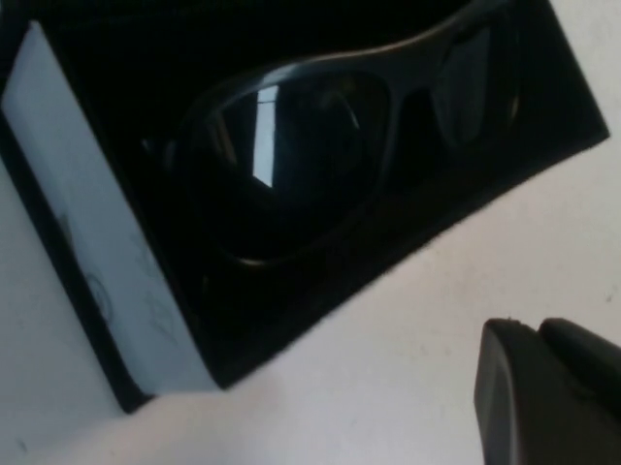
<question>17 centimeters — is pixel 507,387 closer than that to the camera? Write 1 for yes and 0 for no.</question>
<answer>1</answer>
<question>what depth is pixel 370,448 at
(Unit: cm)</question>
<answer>Approx. 15.3 centimeters.</answer>
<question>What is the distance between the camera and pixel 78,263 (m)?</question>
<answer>Approx. 0.124 meters.</answer>
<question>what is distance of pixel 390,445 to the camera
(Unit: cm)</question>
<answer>Approx. 15.6 centimeters.</answer>
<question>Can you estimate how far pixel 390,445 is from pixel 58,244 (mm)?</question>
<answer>Approx. 97 millimeters.</answer>
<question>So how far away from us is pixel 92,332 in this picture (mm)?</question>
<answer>Approx. 123 millimeters.</answer>
